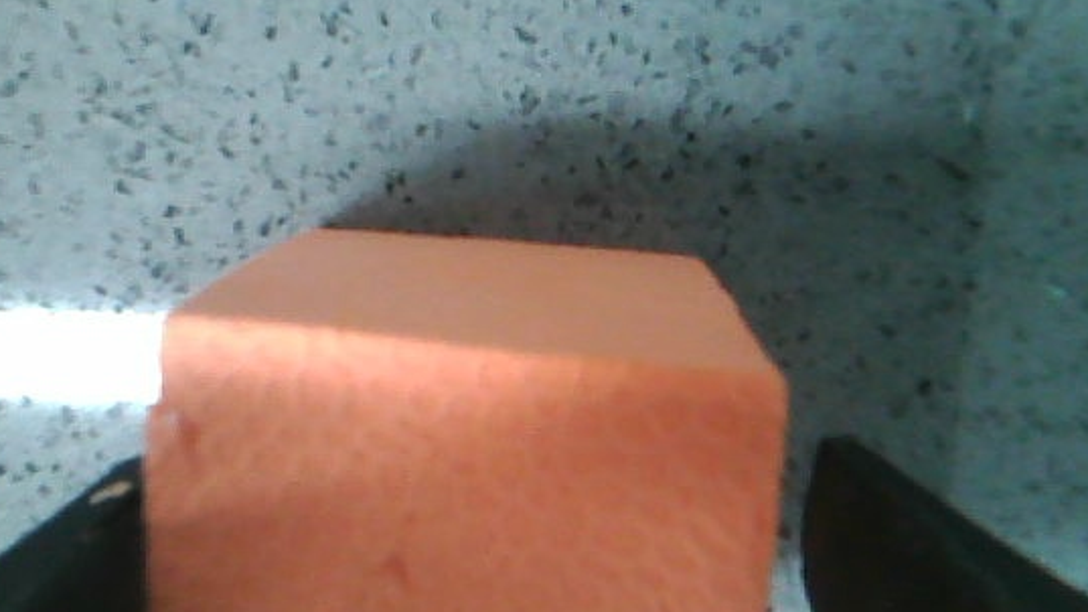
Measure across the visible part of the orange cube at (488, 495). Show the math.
Actual size ≈ 6.0 cm
Edges: (146, 495), (781, 495)
Apparent size = 781 − 146 = 635 px
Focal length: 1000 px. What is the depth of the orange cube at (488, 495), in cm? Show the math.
Distance from the camera = focal length × actual size / apparent size = 1000 × 6.0 / 635 = 9.4 cm
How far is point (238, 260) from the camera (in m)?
0.158
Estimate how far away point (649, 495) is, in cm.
9.3
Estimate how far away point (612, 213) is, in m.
0.152
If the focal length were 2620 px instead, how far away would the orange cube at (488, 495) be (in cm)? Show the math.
Distance from the camera = focal length × actual size / apparent size = 2620 × 6.0 / 635 = 24.8 cm
